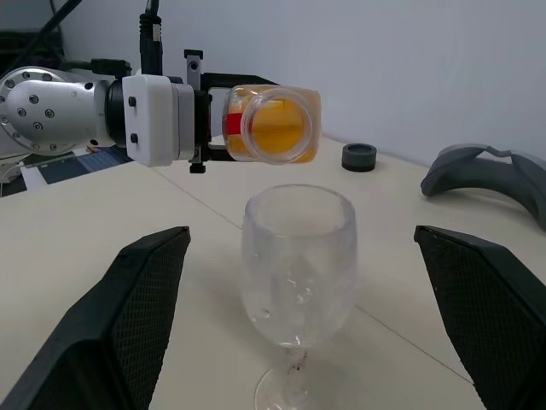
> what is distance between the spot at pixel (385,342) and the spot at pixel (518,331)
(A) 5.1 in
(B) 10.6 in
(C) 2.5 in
B
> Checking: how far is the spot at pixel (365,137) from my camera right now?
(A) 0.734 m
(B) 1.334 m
A
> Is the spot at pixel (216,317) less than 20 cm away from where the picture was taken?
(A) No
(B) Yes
A
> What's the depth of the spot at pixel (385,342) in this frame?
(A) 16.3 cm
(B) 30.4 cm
B
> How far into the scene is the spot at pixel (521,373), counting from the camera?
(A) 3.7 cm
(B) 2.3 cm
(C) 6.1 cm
C
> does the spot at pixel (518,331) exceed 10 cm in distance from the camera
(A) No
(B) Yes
A
